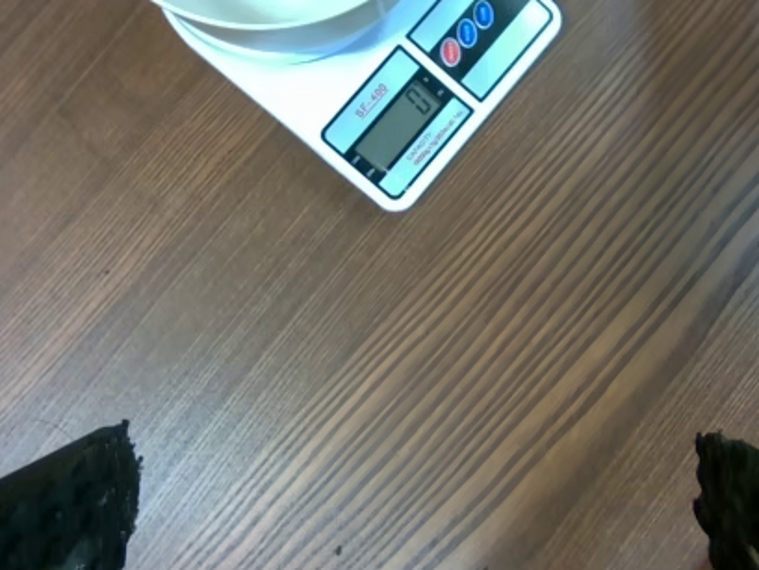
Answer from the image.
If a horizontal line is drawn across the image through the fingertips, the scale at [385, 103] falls above it.
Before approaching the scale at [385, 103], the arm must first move 1 inch to the left and 0 inches up.
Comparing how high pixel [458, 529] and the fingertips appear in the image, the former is lower.
